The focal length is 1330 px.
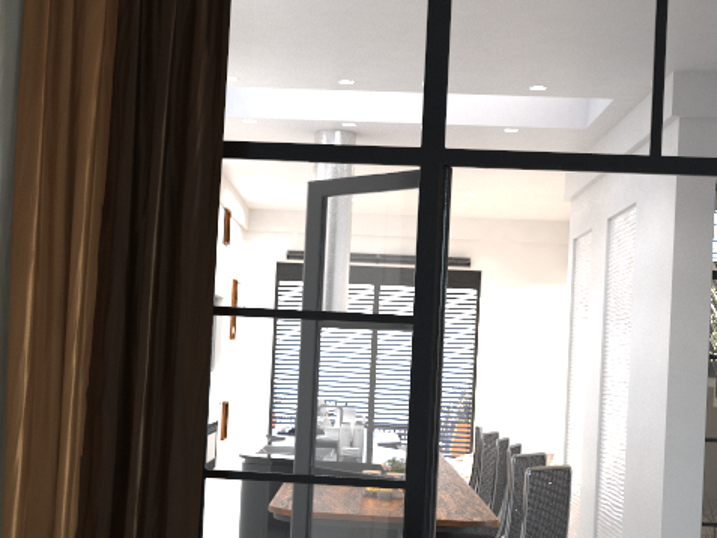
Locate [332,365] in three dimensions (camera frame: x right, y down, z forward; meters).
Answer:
(-0.08, 0.30, 4.16)

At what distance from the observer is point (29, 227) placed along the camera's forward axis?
388 centimetres

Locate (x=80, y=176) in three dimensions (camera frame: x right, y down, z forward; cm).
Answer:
(-82, -27, 387)

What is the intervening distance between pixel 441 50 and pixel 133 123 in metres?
1.00

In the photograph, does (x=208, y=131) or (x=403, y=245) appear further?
(x=403, y=245)

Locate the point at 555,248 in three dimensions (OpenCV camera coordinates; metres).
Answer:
(2.42, -0.24, 16.78)

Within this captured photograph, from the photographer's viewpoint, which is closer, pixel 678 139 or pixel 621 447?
pixel 678 139

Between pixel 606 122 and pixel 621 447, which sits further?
pixel 621 447

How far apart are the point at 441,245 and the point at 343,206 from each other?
1.08 feet

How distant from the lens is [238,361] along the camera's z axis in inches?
164

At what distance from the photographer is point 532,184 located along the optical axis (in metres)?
13.6

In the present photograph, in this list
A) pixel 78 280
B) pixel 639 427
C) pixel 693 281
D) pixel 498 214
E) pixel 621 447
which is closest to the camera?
pixel 78 280

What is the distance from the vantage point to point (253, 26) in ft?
13.9

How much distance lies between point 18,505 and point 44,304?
597 mm

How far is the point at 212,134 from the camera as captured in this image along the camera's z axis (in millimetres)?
3861

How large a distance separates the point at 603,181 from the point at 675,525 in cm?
356

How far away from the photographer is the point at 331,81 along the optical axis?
4.23m

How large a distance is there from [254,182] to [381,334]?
62cm

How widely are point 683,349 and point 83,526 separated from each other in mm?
5300

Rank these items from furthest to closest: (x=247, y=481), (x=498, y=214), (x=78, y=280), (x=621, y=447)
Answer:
(x=498, y=214)
(x=621, y=447)
(x=247, y=481)
(x=78, y=280)

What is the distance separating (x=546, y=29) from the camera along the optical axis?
4.24 m

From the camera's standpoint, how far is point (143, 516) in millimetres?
3794

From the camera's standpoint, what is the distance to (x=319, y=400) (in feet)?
13.6
